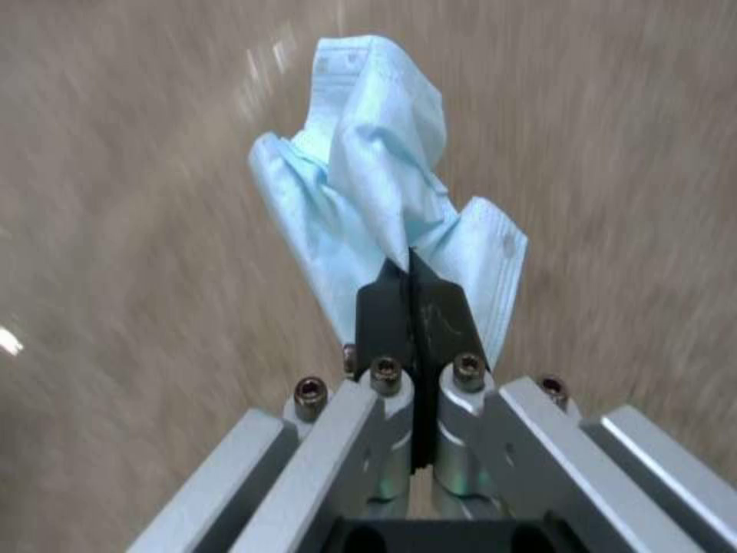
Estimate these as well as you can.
- Give me the range from the camera to the blue tissue at x=384, y=200.
A: 5.7 cm B: 12.7 cm C: 8.5 cm D: 3.8 cm
- B
- What's the camera's distance to the spot at pixel x=328, y=469?
A: 9.4 cm B: 4.4 cm C: 6.4 cm
- C
- For this image, is the spot at pixel x=399, y=404 less than 20 cm away from the camera?
A: No B: Yes
- B
- From the camera, how far is the spot at pixel x=183, y=54?
A: 33.9 cm B: 18.6 cm
- A
